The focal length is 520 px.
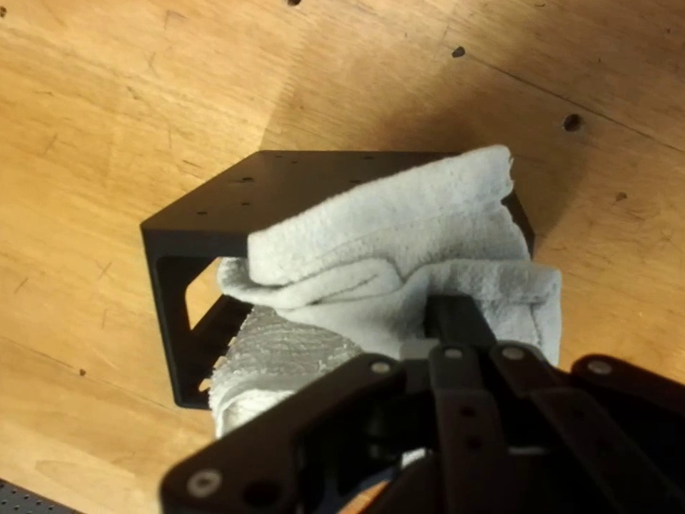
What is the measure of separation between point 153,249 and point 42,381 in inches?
11.46

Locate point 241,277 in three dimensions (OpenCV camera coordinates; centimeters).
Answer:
(-3.5, 0.7, 18.3)

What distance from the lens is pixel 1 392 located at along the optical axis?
1.380ft

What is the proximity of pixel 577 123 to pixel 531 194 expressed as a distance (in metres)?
0.043

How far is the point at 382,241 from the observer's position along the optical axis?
6.67 inches

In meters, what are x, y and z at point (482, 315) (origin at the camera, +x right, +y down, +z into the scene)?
(0.041, 0.017, 0.151)

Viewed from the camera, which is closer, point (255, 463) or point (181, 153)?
point (255, 463)

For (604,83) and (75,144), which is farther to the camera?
(75,144)

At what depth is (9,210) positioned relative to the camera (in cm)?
35.4

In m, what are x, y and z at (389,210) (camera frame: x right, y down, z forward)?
(0.015, -0.015, 0.169)

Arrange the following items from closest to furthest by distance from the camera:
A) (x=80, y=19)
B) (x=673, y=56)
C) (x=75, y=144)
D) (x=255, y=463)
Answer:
(x=255, y=463)
(x=673, y=56)
(x=80, y=19)
(x=75, y=144)

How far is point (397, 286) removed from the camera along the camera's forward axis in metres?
0.169

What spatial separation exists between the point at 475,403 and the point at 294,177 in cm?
16.8

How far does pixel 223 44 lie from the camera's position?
0.288 meters

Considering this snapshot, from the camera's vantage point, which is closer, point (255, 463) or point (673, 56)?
point (255, 463)

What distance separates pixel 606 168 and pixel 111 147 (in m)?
0.286

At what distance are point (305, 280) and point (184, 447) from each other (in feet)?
0.980

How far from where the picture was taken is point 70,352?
1.288 feet

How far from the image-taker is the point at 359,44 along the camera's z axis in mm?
275

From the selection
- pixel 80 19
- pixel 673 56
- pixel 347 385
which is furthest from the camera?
pixel 80 19

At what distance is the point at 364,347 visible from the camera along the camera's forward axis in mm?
171

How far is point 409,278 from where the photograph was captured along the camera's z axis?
0.168 meters
